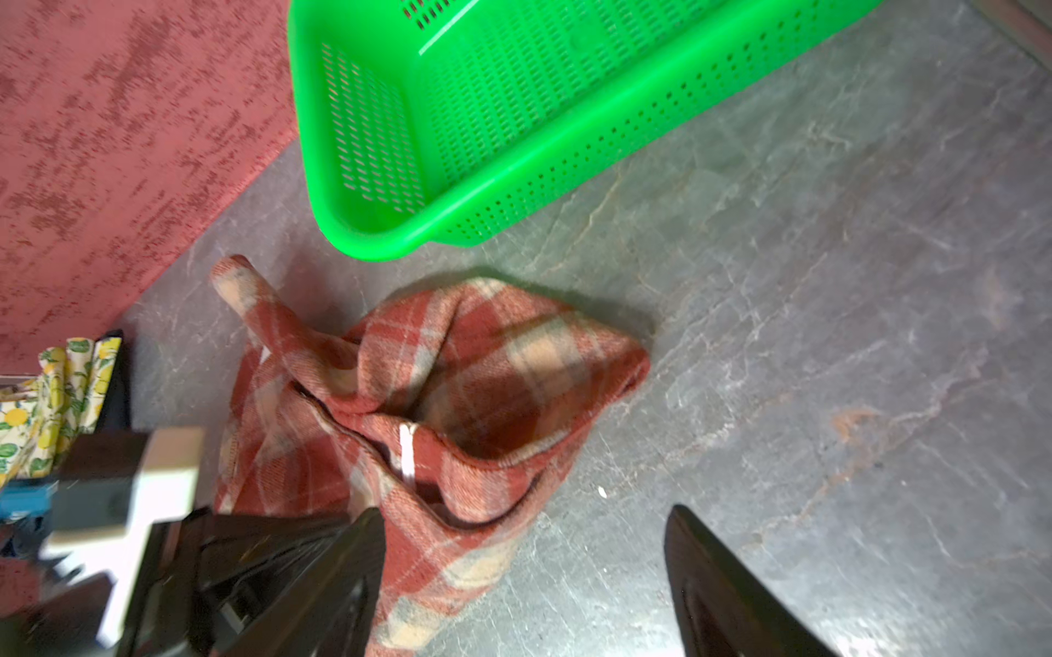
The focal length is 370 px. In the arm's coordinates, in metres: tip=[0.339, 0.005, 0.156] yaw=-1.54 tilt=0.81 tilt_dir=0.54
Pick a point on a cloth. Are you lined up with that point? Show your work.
Cloth: at (462, 357)
Going straight down, the gripper lands at: (627, 459)
Gap right in the image ~ -0.108 m
Gap up in the image ~ 0.062 m
Image right, in the arm's axes = (cos(yaw), sin(yaw)) = (cos(-1.54), sin(-1.54)) = (0.031, -1.000)
Image up, in the arm's axes = (-sin(yaw), cos(yaw)) = (1.000, 0.031)
Move = gap right * image right + gap up * image up = -0.108 * (0.031, -1.000) + 0.062 * (1.000, 0.031) = (0.059, 0.110) m
Target = tip + move = (0.339, 0.005) + (0.059, 0.110) = (0.398, 0.115) m
Length of the move = sqrt(0.059**2 + 0.110**2) = 0.125 m
Lined up (within 0.02 m)? 0.125 >= 0.02, so no
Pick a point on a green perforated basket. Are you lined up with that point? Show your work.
Green perforated basket: at (466, 105)
Going straight down, the gripper lands at: (627, 459)
Gap right in the image ~ -0.109 m
Gap up in the image ~ 0.258 m
Image right, in the arm's axes = (cos(yaw), sin(yaw)) = (cos(-1.54), sin(-1.54)) = (0.031, -1.000)
Image up, in the arm's axes = (-sin(yaw), cos(yaw)) = (1.000, 0.031)
Move = gap right * image right + gap up * image up = -0.109 * (0.031, -1.000) + 0.258 * (1.000, 0.031) = (0.255, 0.117) m
Target = tip + move = (0.339, 0.005) + (0.255, 0.117) = (0.594, 0.122) m
Length of the move = sqrt(0.255**2 + 0.117**2) = 0.281 m
Lined up (within 0.02 m)? 0.281 >= 0.02, so no
